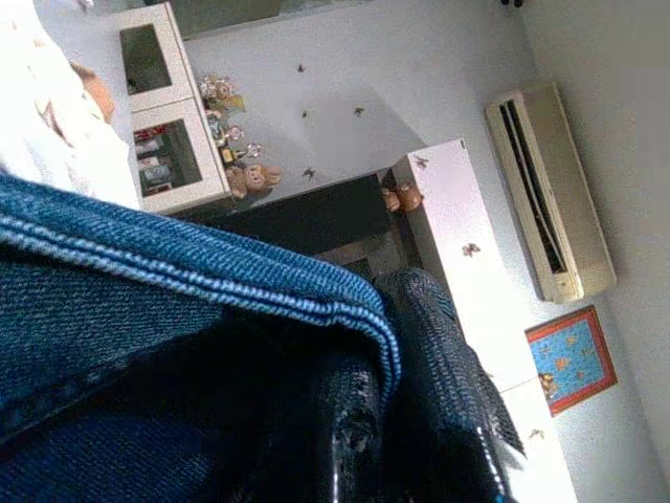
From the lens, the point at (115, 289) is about 0.073 m away.
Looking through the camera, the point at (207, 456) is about 0.088 m away.
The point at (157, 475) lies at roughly 0.087 m from the camera.
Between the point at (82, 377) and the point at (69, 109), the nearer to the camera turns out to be the point at (82, 377).
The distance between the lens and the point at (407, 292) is 0.077 m.
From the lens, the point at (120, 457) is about 0.087 m away.
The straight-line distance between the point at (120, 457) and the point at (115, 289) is 0.039 m.
